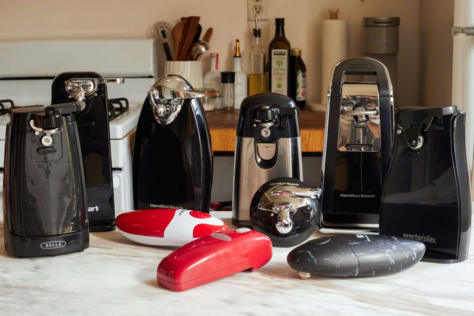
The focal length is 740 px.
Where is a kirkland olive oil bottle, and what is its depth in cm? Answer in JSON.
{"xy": [278, 60], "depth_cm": 232.6}
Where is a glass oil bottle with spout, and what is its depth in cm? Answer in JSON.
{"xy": [257, 63], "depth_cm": 240.0}
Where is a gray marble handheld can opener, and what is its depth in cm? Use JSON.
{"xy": [356, 255], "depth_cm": 112.7}
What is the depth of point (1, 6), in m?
2.471
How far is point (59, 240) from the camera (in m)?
1.200
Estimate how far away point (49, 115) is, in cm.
117.4
